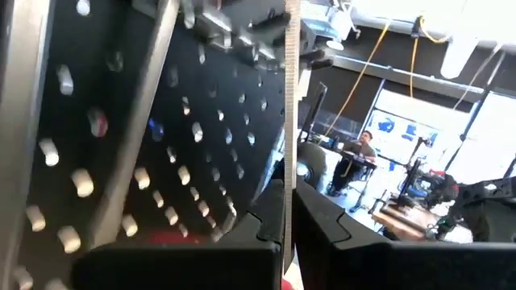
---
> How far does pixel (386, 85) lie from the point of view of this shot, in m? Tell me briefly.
That's 3.21 m.
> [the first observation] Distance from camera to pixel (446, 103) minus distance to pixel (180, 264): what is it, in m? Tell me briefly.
Pixel (446, 103) is farther by 2.90 m.
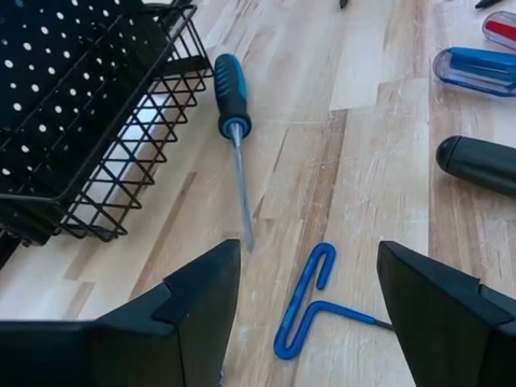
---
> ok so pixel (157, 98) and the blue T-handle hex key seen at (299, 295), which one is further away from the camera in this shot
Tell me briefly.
My answer is pixel (157, 98).
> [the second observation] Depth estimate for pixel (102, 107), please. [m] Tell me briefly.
Depth: 0.39 m.
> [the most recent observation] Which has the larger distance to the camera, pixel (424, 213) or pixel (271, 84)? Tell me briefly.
Pixel (271, 84) is farther.
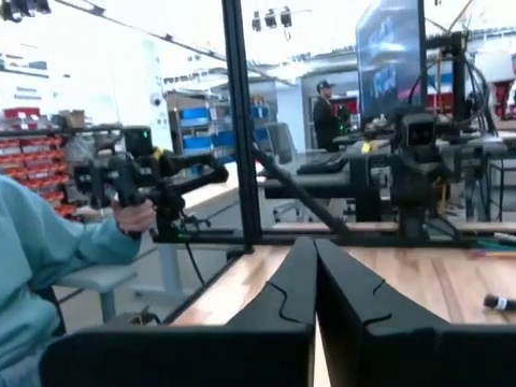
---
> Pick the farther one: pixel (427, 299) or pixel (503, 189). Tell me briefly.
Pixel (503, 189) is further away.
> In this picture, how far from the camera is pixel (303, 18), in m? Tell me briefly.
Its depth is about 4.56 m.
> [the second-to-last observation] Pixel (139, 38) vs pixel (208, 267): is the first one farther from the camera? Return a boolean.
True
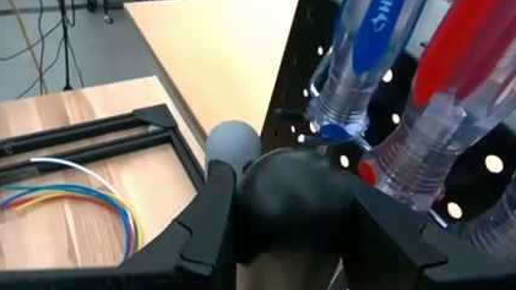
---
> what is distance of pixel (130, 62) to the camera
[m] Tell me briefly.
2.15 m or so.
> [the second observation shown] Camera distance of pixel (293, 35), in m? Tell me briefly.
About 0.44 m from the camera.
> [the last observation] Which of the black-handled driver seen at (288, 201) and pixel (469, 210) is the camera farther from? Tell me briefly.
I think pixel (469, 210).
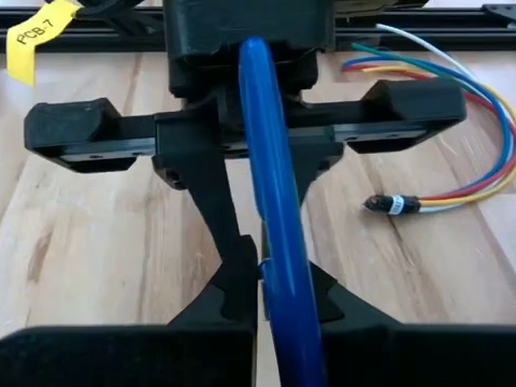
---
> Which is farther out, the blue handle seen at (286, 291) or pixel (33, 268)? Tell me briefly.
Pixel (33, 268) is the farther one.
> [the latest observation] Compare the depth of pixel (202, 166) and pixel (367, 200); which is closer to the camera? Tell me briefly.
Pixel (202, 166) is nearer.
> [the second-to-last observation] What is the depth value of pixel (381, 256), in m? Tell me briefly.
Its depth is about 0.07 m.
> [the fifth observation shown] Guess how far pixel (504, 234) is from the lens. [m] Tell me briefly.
Close to 0.29 m.
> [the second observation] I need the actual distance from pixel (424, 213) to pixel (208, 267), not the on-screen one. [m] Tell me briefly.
Approximately 0.19 m.
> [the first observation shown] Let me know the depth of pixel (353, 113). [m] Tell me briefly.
The camera is 3.30 m from pixel (353, 113).
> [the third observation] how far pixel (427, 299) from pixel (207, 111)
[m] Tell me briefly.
Around 4.76 m, point to point.
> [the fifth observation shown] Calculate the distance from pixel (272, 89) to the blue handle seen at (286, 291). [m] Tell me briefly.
Approximately 0.04 m.
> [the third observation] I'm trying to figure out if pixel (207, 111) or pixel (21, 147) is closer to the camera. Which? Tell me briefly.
Should be pixel (21, 147).
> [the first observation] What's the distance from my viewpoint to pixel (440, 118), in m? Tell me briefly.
The camera is 2.92 m from pixel (440, 118).
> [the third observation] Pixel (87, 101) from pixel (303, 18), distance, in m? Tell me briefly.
That's roughly 2.88 m.
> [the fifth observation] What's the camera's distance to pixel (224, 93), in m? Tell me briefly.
It's roughly 0.14 m from the lens.
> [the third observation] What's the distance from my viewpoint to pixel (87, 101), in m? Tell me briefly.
The camera is 4.24 m from pixel (87, 101).
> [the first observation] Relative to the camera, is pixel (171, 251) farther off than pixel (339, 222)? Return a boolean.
False
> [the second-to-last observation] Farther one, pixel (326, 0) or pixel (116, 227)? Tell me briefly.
Pixel (116, 227) is further.
